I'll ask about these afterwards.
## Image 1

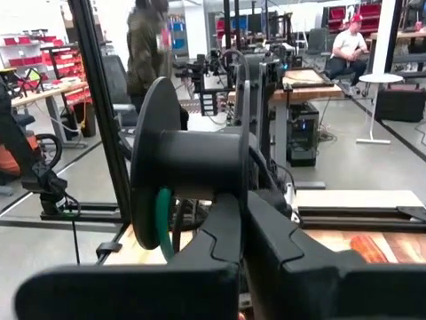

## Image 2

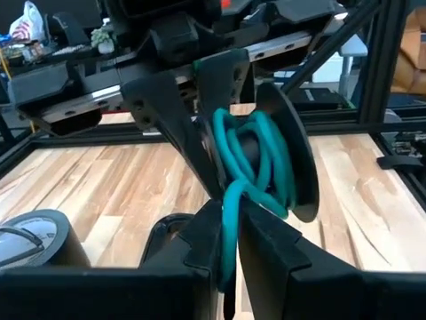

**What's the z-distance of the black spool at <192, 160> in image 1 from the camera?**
around 0.11 m

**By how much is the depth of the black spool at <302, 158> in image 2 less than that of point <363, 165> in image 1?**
2.51 m

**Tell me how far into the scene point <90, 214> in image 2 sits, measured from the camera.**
around 0.44 m

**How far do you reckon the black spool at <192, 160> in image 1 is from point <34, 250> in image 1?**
around 2.27 m

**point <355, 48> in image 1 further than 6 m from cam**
no

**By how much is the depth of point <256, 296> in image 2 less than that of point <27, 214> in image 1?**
2.29 m

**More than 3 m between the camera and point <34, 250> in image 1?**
no

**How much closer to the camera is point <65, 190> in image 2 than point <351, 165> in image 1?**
2.16 m

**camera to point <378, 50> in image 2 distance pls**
around 0.48 m

